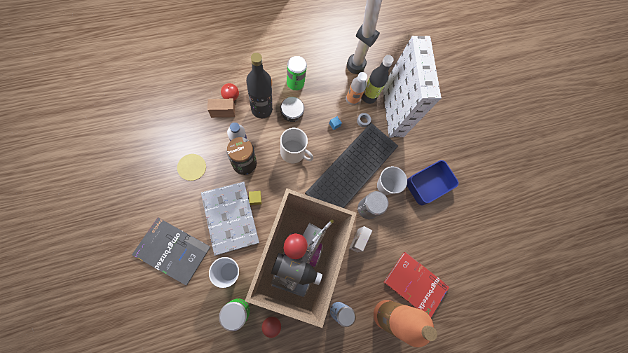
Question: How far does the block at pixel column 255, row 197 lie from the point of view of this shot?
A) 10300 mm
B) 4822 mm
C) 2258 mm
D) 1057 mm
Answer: D)

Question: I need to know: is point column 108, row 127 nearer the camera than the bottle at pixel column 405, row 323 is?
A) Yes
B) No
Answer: B)

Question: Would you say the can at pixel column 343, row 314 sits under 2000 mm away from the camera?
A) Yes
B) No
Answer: A)

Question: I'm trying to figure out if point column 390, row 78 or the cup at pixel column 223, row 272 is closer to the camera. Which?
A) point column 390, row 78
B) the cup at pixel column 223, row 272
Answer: B)

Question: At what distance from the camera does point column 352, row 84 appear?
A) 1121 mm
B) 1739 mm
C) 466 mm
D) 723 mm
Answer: A)

